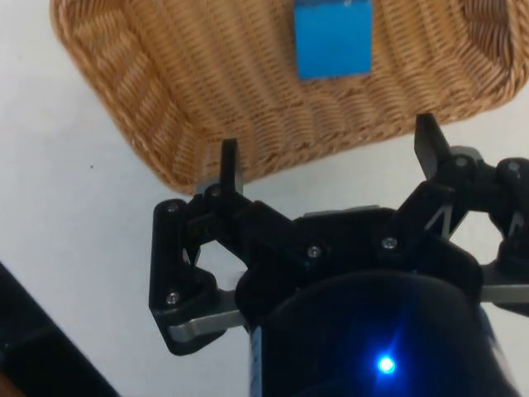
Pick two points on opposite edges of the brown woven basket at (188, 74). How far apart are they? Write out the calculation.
Real span ≈ 29.7 cm
Edges: (99, 96), (512, 96)
Span in pixels = 512 - 99 = 413 px
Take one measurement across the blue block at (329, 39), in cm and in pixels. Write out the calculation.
Real span ≈ 4.9 cm
Edges: (296, 39), (371, 39)
Span in pixels = 371 - 296 = 75 px
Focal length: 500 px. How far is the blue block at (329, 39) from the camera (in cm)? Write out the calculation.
Distance from the camera = focal length × real span / span in pixels = 500 × 4.9 / 75 = 32.7 cm
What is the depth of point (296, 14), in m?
0.33
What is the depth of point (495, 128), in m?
0.44
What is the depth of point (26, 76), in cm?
43.5
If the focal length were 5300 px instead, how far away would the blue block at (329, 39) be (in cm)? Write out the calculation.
Distance from the camera = focal length × real span / span in pixels = 5300 × 4.9 / 75 = 346.3 cm
